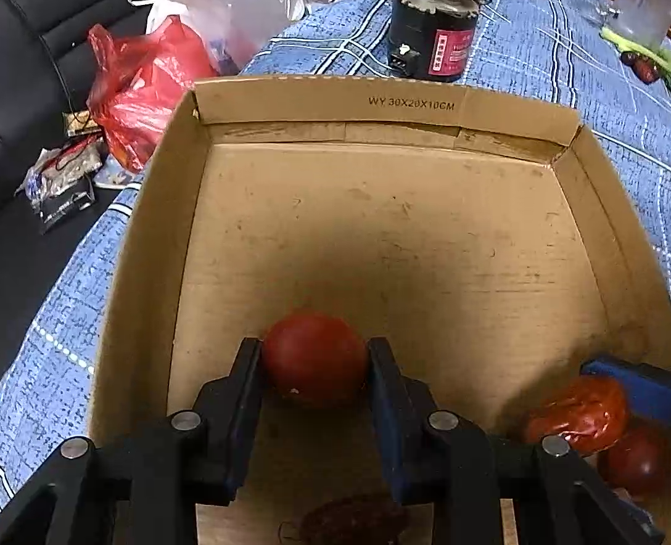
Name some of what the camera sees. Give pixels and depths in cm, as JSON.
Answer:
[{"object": "wrinkled red date", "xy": [576, 417], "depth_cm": 10.1}, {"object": "round red fruit", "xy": [316, 359], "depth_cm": 10.3}, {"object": "dried date", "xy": [354, 525], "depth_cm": 9.3}, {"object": "shallow cardboard box", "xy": [395, 112], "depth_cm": 16.2}, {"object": "black motor", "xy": [432, 26], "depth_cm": 18.8}]

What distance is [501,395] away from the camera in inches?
5.08

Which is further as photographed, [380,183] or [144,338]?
[380,183]

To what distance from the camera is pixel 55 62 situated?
1.808 feet

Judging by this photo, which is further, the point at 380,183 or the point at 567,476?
the point at 380,183

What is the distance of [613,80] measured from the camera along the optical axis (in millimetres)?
250

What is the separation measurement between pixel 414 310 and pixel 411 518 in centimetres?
7.7

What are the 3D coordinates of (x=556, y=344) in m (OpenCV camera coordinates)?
(0.094, 0.031, 0.140)

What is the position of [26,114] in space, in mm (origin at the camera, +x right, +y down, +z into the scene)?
(-640, -321, 545)

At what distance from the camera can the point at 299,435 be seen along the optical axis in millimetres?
118

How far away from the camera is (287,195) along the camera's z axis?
6.40 inches

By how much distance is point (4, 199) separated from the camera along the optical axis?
57.3 centimetres

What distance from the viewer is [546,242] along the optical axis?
0.538ft

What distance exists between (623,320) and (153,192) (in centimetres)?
20.8

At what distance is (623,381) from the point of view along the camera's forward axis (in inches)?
4.10

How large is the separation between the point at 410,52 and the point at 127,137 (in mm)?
479

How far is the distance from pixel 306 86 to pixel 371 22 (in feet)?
0.453

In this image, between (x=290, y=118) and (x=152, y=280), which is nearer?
(x=152, y=280)
